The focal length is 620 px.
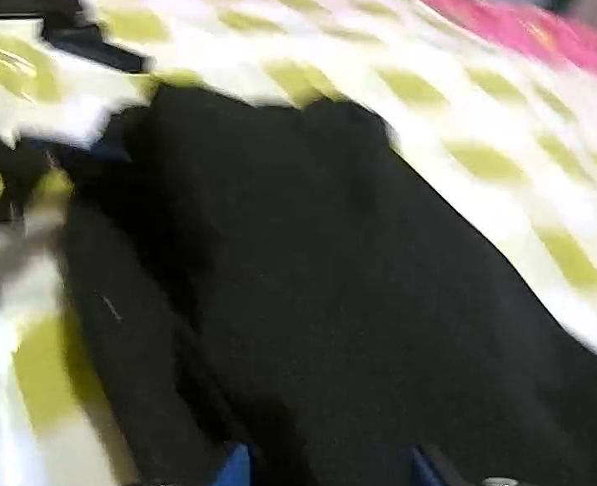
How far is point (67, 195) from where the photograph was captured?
269 millimetres

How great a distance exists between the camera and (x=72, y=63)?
0.371 metres

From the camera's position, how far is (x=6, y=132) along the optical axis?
0.294 metres

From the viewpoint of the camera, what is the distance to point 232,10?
52.8 centimetres

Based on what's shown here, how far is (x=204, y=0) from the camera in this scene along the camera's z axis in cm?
53.2

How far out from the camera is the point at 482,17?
2.940ft

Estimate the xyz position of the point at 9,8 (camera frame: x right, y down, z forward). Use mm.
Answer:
(-109, -90, 205)

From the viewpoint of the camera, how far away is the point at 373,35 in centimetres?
57.6

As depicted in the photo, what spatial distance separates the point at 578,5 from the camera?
6.795ft

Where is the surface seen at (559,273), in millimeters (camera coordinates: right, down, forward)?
(161, 17, 360)

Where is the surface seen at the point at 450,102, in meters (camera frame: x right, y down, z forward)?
(0.123, -0.117, 0.494)

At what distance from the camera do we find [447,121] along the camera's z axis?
465 mm

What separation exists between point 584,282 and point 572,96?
0.402m

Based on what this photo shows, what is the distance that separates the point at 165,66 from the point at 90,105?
0.081 metres

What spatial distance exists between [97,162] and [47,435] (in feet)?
0.393

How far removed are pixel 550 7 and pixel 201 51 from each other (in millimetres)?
2234
